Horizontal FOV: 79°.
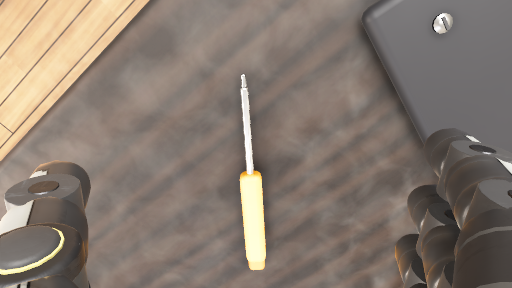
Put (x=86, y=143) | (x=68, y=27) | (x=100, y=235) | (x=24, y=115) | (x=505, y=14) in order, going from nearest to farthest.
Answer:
(x=505, y=14) → (x=86, y=143) → (x=100, y=235) → (x=68, y=27) → (x=24, y=115)

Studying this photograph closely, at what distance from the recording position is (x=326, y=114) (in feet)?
1.165

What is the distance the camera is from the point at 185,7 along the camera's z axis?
1.028 feet

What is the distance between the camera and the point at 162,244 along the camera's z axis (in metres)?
0.422

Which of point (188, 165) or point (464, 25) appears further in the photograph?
point (188, 165)

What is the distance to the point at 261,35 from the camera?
32.3 centimetres

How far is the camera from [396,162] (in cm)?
37.8

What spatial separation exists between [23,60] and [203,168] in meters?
1.033

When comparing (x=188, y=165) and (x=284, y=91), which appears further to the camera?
(x=188, y=165)

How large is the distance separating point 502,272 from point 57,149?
1.383 feet

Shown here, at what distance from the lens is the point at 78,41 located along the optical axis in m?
1.028

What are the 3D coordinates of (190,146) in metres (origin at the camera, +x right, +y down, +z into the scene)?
(-0.078, 0.003, 0.369)

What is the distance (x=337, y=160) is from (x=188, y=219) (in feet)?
0.674

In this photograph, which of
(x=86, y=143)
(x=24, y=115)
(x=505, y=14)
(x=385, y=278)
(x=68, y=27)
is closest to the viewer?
(x=505, y=14)

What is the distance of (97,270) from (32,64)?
932 millimetres

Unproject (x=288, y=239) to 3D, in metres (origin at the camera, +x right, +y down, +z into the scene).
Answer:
(0.044, 0.129, 0.420)

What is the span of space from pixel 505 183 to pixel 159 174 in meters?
0.351

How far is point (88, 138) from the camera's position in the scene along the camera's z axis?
0.365m

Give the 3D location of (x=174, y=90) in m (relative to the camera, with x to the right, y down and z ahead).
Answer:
(-0.090, -0.059, 0.345)

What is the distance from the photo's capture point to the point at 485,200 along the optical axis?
0.082 m

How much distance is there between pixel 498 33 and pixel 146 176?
1.333 feet

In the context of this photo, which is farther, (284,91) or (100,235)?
(100,235)

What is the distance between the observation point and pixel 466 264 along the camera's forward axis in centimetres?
6.6
